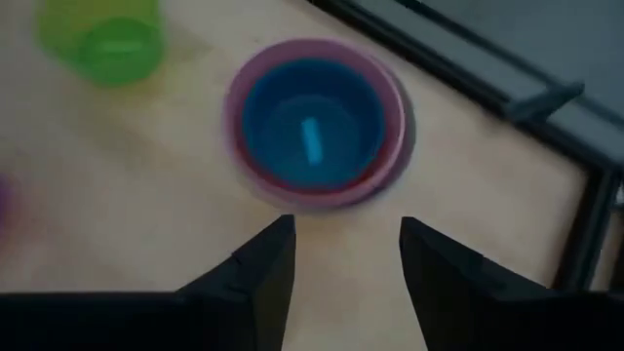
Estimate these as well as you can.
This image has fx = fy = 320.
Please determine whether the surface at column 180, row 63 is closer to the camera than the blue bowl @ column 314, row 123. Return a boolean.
False
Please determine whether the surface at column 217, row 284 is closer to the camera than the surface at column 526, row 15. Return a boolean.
True
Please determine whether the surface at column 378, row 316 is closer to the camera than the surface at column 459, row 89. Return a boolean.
True
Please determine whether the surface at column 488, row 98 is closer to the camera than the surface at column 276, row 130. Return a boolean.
False
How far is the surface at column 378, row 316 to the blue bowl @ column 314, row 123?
About 0.195 m apart.
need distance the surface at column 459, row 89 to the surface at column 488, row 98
My estimate is 0.036 m.
